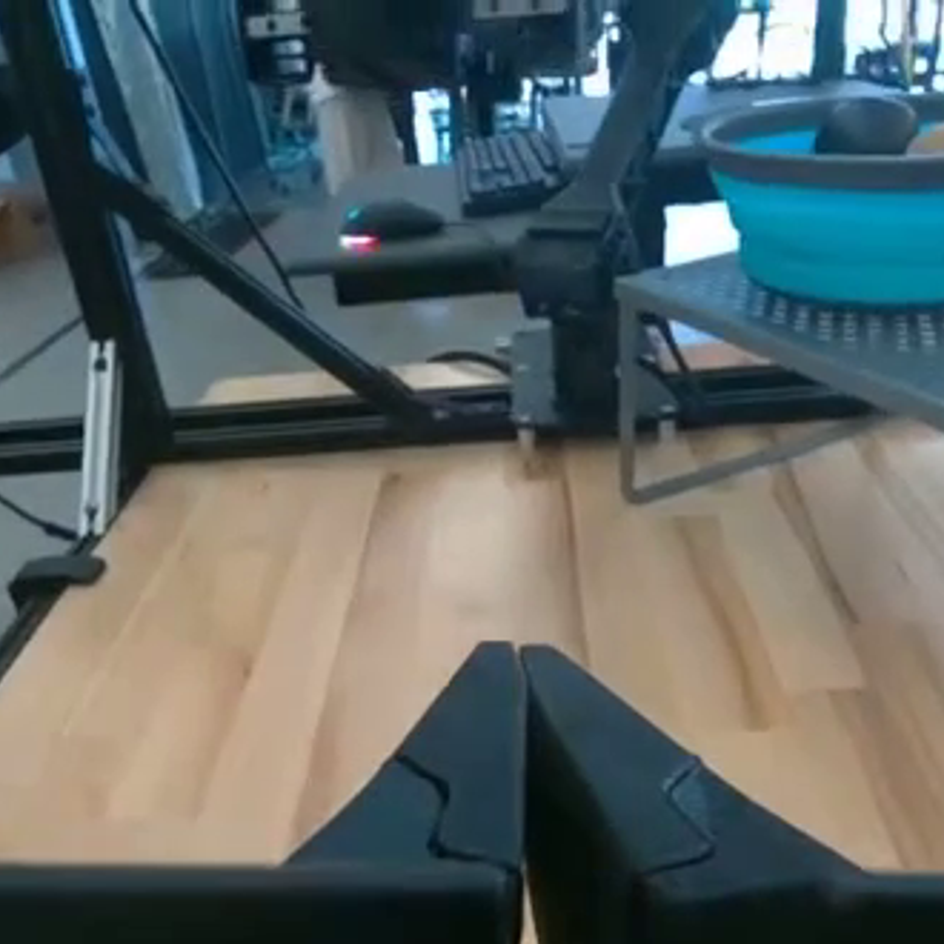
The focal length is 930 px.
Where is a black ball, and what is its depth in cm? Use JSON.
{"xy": [871, 124], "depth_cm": 49.7}
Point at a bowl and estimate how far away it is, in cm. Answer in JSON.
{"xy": [871, 230], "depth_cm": 41.4}
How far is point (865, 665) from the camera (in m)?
0.47
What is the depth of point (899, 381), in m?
0.39
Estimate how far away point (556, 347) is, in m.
0.72
